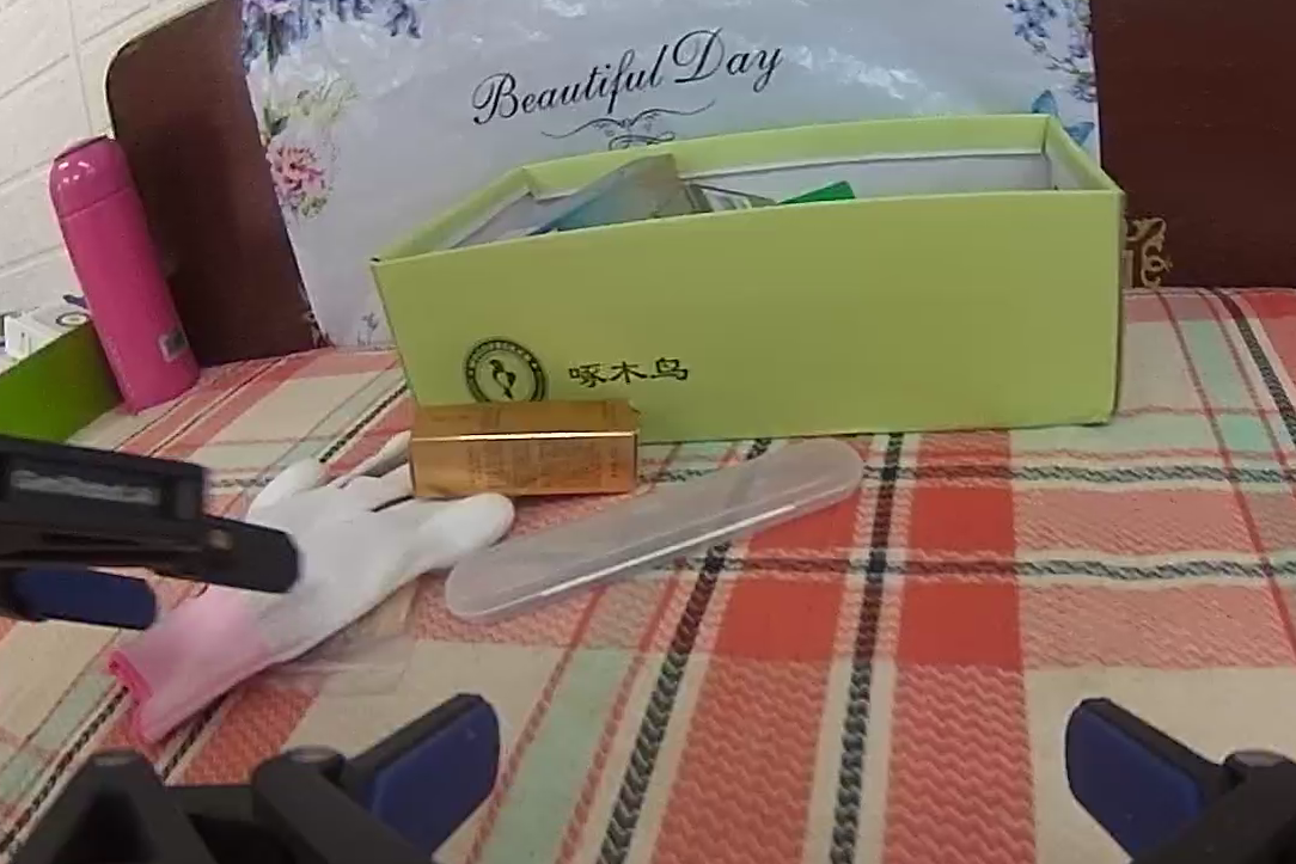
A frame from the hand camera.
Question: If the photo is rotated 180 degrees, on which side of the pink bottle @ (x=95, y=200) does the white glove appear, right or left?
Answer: left

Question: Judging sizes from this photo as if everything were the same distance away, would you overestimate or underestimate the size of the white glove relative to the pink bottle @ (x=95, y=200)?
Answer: overestimate

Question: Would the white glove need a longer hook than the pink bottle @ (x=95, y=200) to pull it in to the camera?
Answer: no

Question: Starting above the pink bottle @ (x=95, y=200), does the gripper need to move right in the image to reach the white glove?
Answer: yes

